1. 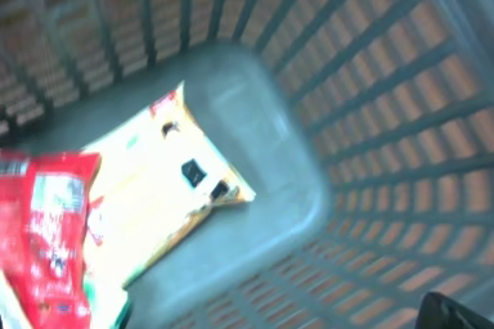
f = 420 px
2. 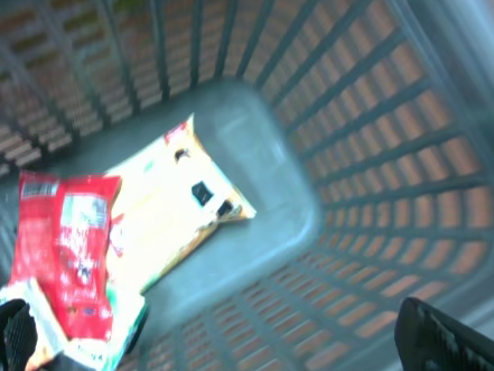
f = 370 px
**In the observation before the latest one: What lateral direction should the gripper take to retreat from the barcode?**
Right

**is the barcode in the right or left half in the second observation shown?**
Left

